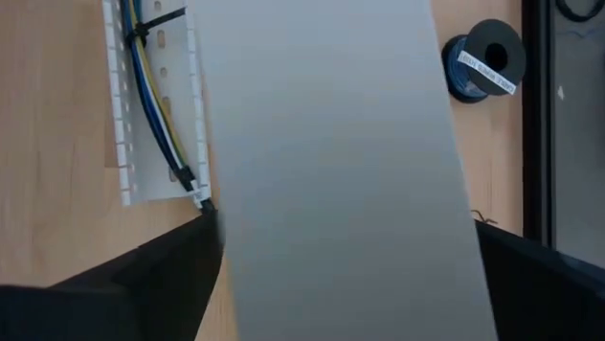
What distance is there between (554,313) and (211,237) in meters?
0.088

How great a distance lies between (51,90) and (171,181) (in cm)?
9.9

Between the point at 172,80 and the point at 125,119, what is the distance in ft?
0.158

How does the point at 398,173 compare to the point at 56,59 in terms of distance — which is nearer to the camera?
the point at 398,173

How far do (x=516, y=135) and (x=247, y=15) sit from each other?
0.352m

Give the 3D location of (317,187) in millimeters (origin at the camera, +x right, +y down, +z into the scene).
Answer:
(3, 3, 62)

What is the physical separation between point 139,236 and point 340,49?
21.5 centimetres

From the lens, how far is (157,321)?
6.9 centimetres

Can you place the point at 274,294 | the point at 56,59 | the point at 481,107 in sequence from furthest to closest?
the point at 481,107
the point at 56,59
the point at 274,294

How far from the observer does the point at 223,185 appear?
0.061 meters

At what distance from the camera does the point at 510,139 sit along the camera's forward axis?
1.053 ft

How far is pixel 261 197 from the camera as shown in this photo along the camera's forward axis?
61mm

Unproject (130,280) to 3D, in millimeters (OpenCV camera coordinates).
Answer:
(-34, 22, 61)

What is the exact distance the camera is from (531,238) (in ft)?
1.038

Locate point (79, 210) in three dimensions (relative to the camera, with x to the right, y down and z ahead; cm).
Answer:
(-15.3, 2.7, 21.3)

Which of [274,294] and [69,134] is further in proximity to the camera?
[69,134]

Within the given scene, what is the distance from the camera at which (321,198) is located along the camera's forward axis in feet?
0.204

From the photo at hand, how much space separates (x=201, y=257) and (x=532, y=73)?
0.378 meters

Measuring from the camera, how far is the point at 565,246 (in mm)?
335

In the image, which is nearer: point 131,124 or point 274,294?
point 274,294

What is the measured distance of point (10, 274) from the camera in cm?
20.1

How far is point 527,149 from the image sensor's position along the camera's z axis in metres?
0.322

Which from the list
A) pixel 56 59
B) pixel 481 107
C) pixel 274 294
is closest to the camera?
pixel 274 294
